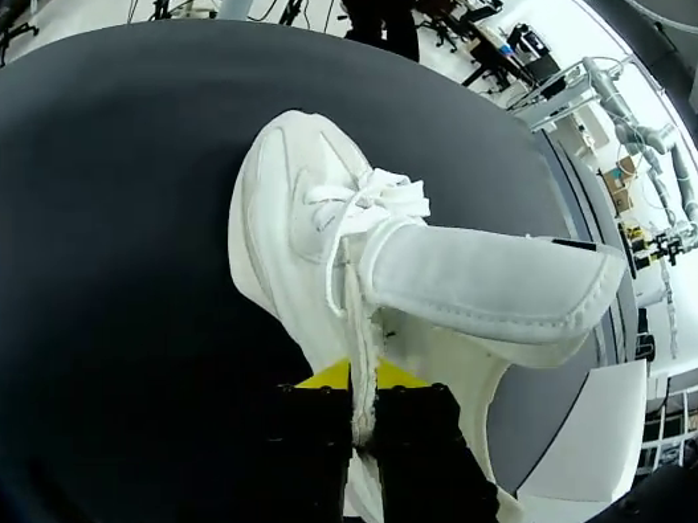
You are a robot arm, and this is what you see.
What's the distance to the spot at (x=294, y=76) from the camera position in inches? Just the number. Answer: 9.8
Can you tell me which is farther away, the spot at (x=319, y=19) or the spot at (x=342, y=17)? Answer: spot at (x=319, y=19)
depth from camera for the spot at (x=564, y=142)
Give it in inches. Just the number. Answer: 112.1
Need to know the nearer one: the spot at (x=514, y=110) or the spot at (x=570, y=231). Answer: spot at (x=570, y=231)
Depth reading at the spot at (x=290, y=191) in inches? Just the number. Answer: 5.3
